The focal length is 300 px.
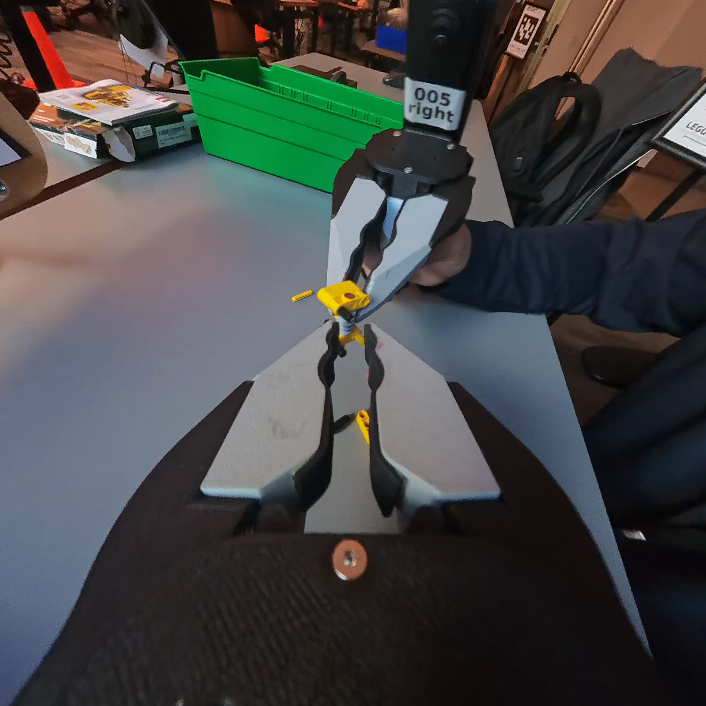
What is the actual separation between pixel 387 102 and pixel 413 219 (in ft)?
1.572

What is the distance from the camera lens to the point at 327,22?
4.004 metres

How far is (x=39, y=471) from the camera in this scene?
0.169 m

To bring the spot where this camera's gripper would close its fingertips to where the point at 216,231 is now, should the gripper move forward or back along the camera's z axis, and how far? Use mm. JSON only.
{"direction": "forward", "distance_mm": 193}

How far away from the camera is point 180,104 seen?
1.448 feet

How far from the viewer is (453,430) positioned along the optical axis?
7.8cm

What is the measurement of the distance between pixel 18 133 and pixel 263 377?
323mm

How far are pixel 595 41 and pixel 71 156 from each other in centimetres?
717.7

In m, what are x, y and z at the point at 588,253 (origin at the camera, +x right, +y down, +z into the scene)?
(0.263, -0.111, 0.330)

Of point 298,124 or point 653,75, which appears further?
point 653,75

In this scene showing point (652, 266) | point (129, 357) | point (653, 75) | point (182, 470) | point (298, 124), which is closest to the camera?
point (182, 470)

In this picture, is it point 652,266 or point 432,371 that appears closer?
point 432,371

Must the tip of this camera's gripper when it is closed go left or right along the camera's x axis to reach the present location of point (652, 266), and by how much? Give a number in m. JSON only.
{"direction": "right", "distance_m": 0.311}

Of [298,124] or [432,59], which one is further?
[298,124]

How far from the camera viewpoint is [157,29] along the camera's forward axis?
2.227 meters

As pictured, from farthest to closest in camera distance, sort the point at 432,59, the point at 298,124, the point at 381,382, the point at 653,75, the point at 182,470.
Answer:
1. the point at 653,75
2. the point at 298,124
3. the point at 432,59
4. the point at 381,382
5. the point at 182,470

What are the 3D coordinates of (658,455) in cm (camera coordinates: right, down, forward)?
(26.7, 8.9, 25.9)

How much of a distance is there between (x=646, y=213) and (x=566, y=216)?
338.1 cm

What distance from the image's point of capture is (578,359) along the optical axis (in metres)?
1.521

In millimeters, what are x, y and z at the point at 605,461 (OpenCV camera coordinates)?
(258, 111, 303)

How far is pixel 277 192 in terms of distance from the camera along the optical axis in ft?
1.421

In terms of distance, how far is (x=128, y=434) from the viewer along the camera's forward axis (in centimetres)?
19.1

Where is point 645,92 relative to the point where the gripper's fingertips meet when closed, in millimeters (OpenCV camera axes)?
(775, -675, 632)

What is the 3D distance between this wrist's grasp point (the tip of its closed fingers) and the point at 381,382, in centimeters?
6.2

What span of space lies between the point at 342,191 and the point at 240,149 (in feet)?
1.172

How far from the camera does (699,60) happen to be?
324.5 centimetres

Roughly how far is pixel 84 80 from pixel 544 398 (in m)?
3.830
